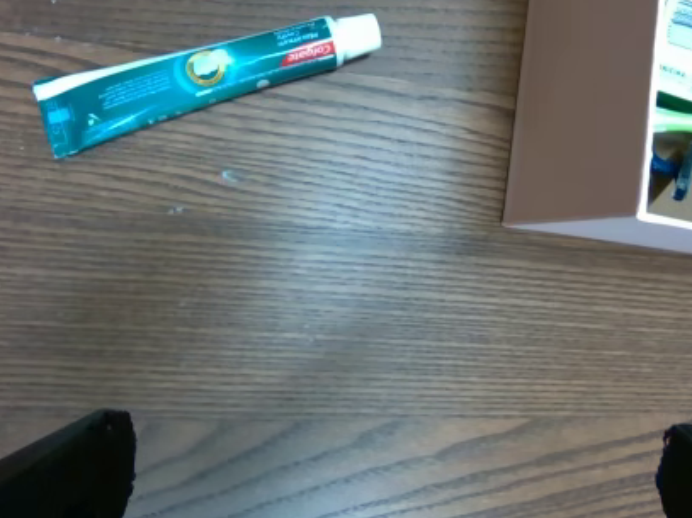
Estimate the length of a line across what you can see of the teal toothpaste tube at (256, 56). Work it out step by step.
True span ≈ 14.6 cm
Edge pixels: (42, 122), (374, 20)
Span in the image = √((374 - 42)² + (122 - 20)²) = 347 px
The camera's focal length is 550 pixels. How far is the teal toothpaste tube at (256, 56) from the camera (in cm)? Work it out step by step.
Depth = focal length × true span / span in the image = 550 × 14.6 / 347 = 23.1 cm
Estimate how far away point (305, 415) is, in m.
0.257
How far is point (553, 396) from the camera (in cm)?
28.8
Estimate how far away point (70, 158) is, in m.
0.233
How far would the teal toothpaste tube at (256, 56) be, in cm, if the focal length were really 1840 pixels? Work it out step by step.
Depth = focal length × true span / span in the image = 1840 × 14.6 / 347 = 77.4 cm
